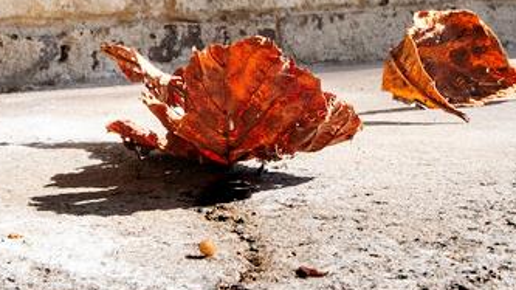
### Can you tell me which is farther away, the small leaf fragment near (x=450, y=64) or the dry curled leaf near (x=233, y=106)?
The small leaf fragment is the farther one.

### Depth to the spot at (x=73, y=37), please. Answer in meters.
0.754 m from the camera.

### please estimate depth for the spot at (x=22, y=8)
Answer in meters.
Approximately 0.743 m.

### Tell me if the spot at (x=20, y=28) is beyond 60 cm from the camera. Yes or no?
yes

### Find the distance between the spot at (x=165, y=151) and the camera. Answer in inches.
17.1 in or so.

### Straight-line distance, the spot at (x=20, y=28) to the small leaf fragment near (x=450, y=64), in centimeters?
Around 29.7 cm.

